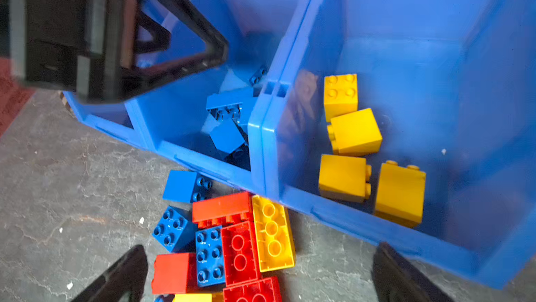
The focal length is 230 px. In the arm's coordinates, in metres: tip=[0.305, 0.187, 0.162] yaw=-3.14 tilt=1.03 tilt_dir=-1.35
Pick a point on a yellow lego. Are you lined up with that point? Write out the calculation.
Yellow lego: at (401, 187)
Going straight down, the gripper lands at: (312, 270)
Error right in the image: about 0.083 m
Error up in the image: about 0.054 m
Image right, in the arm's axes = (cos(yaw), sin(yaw)) = (cos(-3.14), sin(-3.14)) = (-1.000, -0.002)
Image up, in the arm's axes = (-sin(yaw), cos(yaw)) = (0.002, -1.000)
Move = error right * image right + error up * image up = 0.083 * (-1.000, -0.002) + 0.054 * (0.002, -1.000) = (-0.083, -0.054) m
Goal = tip + move = (0.305, 0.187) + (-0.083, -0.054) = (0.222, 0.133) m
Length of the move = sqrt((-0.083)^2 + (-0.054)^2) = 0.099 m
Lined up (within 0.02 m)? 0.099 >= 0.02, so no
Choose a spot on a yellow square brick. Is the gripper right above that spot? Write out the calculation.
Yellow square brick: at (344, 184)
Going straight down, the gripper lands at: (312, 270)
Error right in the image: about 0.040 m
Error up in the image: about 0.061 m
Image right, in the arm's axes = (cos(yaw), sin(yaw)) = (cos(-3.14), sin(-3.14)) = (-1.000, -0.002)
Image up, in the arm's axes = (-sin(yaw), cos(yaw)) = (0.002, -1.000)
Move = error right * image right + error up * image up = 0.040 * (-1.000, -0.002) + 0.061 * (0.002, -1.000) = (-0.040, -0.061) m
Goal = tip + move = (0.305, 0.187) + (-0.040, -0.061) = (0.265, 0.126) m
Length of the move = sqrt((-0.040)^2 + (-0.061)^2) = 0.073 m
Lined up (within 0.02 m)? 0.073 >= 0.02, so no
